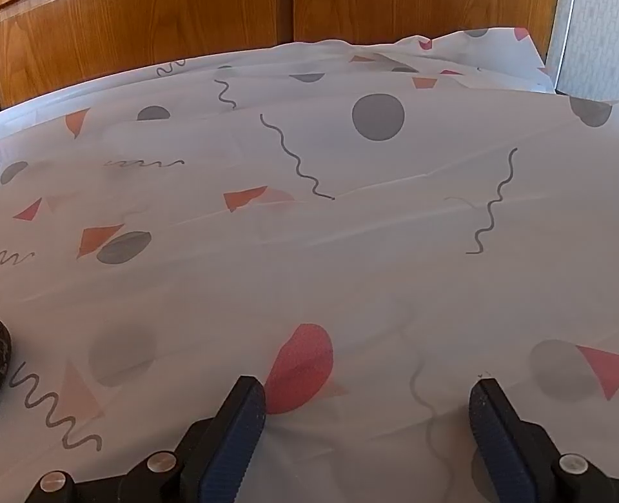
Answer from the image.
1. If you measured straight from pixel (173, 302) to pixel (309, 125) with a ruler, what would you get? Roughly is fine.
0.14 m.
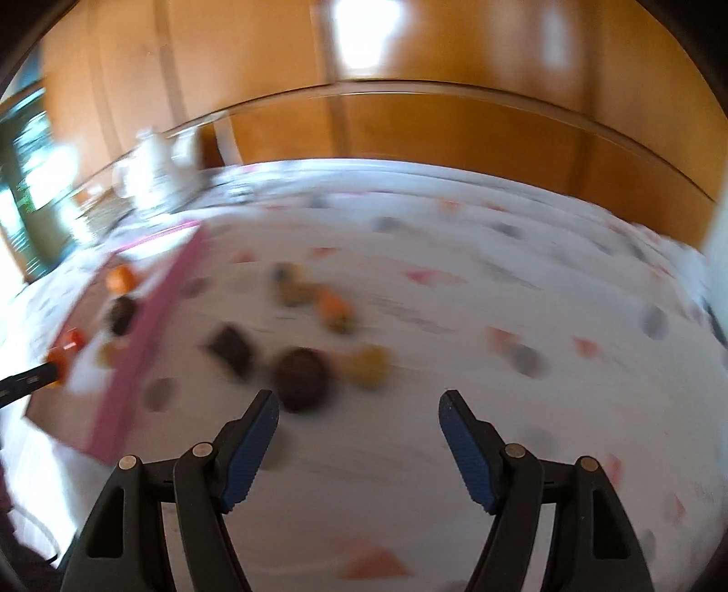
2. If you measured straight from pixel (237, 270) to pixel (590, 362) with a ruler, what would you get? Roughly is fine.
0.34 m.
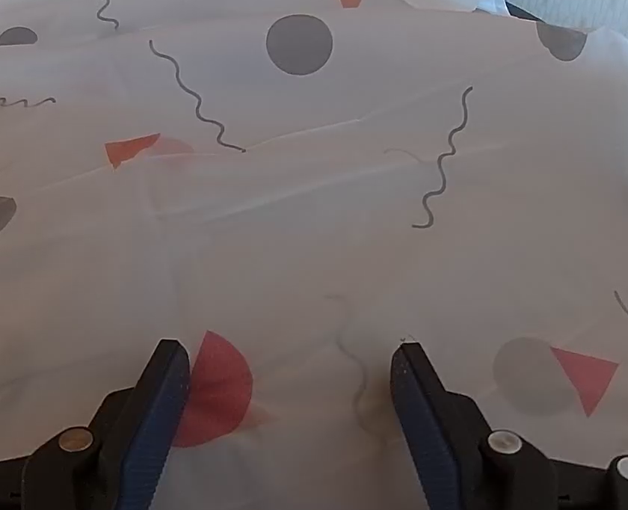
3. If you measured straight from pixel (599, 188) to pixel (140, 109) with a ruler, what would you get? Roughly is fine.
0.22 m.
